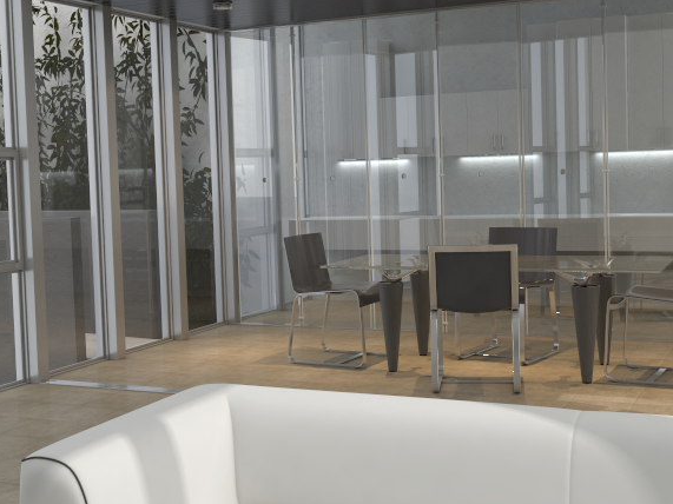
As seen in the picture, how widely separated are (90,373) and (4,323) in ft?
2.54

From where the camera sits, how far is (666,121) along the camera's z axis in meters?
7.98

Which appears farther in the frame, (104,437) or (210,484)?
(210,484)

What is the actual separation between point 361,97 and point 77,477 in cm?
666

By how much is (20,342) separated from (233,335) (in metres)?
2.29

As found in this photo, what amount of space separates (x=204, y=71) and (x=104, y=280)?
7.80 feet

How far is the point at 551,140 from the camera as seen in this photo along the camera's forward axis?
8338mm

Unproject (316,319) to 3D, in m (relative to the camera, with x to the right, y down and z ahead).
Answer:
(-0.18, 0.60, 9.29)

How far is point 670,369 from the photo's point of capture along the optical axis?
7.03 metres

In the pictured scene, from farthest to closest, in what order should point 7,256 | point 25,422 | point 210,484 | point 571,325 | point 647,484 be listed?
point 571,325
point 7,256
point 25,422
point 210,484
point 647,484

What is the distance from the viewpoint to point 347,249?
9.14m

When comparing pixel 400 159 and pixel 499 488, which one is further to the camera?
pixel 400 159

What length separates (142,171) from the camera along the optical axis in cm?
844

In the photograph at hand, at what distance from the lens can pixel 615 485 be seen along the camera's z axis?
2.79 m

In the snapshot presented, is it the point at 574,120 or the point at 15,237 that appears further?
the point at 574,120

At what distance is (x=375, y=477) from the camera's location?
10.1 feet

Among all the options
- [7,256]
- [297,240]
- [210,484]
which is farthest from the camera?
[297,240]

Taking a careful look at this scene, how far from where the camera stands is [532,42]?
8342mm

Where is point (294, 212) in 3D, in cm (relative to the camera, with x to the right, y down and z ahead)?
(-38, -35, 927)

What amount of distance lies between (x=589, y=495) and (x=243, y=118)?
7.05 m

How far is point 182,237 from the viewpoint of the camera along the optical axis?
28.9ft

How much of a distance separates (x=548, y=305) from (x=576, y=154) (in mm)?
1226

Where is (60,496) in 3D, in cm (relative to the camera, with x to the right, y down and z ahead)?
(-70, 62, 266)
